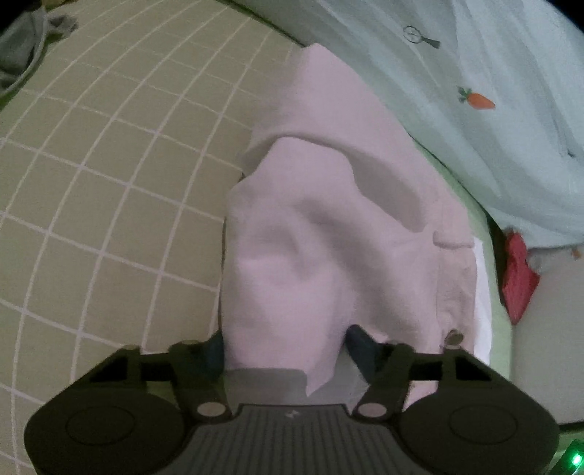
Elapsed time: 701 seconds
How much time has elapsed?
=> 701 seconds
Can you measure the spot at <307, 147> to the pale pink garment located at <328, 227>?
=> It comes to 4.2 cm.
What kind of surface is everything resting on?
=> It is a brownish-beige surface with a grid of pale lines.
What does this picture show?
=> A black gripper is positioned at a folded piece of pale pink fabric on a checked surface, with other cloth nearby.
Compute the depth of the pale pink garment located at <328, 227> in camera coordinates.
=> Looks like 13.4 cm.
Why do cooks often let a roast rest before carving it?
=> Resting helps the meat hold on to its juices when it is cut.
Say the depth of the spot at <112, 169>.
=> 14.8 cm from the camera.
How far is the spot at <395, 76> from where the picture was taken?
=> The depth is 30.7 cm.
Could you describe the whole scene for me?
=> A pale pink piece of cloth lies loosely folded in the middle, with the dark fingers of a gripper in front of it. Light-coloured fabric with small printed pictures, including a carrot, is bunched up at the upper right, near something red. A bit of grey cloth peeks in at the upper left, and the surface below has a pale grid pattern.
